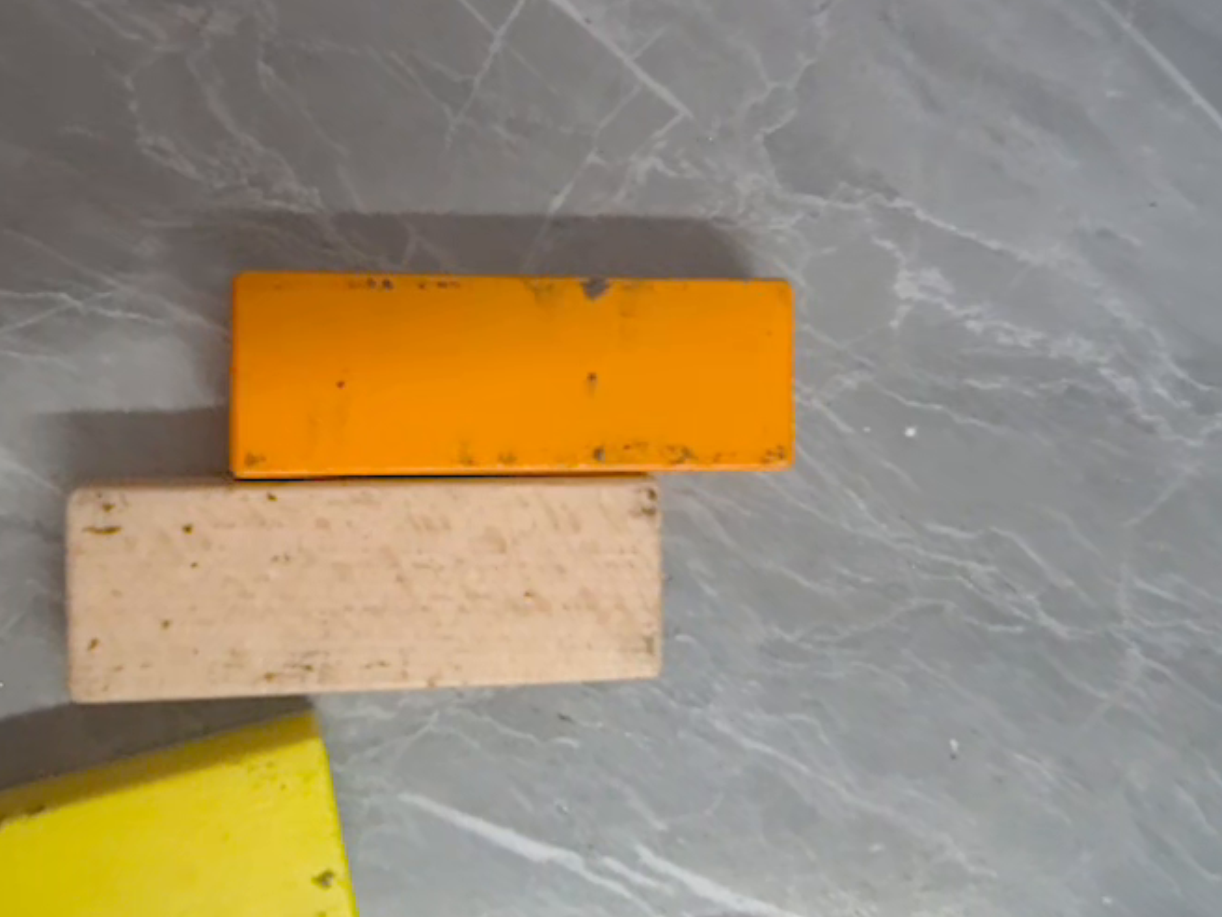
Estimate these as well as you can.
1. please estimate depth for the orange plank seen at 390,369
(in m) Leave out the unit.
0.186
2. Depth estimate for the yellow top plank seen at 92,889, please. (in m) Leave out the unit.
0.181
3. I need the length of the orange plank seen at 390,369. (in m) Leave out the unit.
0.085
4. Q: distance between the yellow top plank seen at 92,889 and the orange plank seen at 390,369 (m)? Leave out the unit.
0.082
